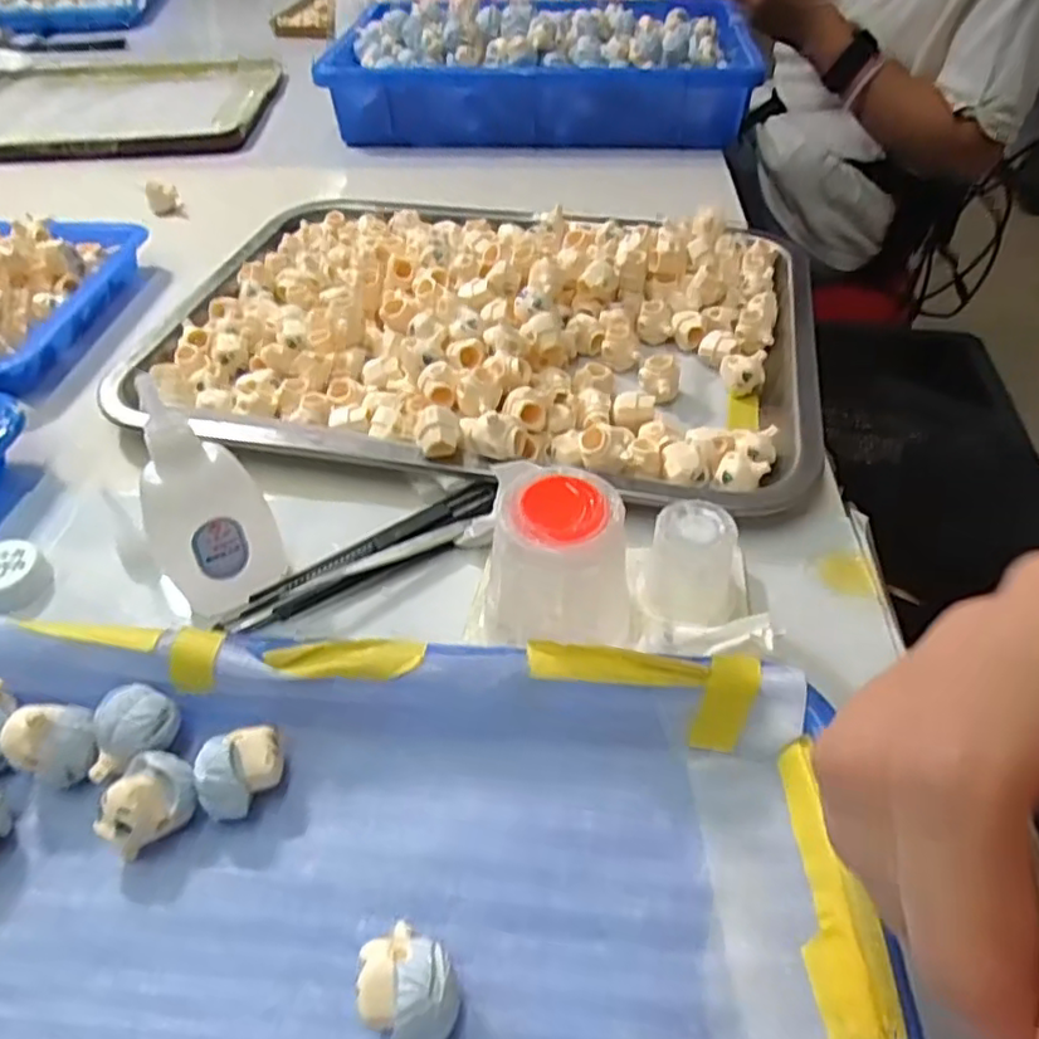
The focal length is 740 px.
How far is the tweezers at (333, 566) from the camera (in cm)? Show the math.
Opposite edges: (216, 628), (497, 486)
Physical size across the view ≈ 13.0 cm
Size in pixels = √((497 − 216)² + (628 − 486)²) = 315 px
Depth = focal length × physical size ÷ size in pixels = 740 × 13.0 ÷ 315 = 30.5 cm
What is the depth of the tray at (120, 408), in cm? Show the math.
Opposite edges: (108, 371), (824, 472)
Physical size across the view ≈ 40.3 cm
Size in pixels = √((824 − 108)² + (472 − 371)²) = 723 px
Depth = focal length × physical size ÷ size in pixels = 740 × 40.3 ÷ 723 = 41.2 cm
